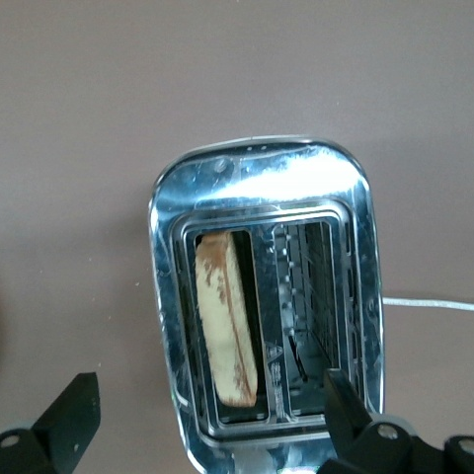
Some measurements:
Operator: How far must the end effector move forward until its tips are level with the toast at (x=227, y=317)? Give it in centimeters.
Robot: approx. 5.0 centimeters
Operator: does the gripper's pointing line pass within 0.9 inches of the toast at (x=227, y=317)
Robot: yes
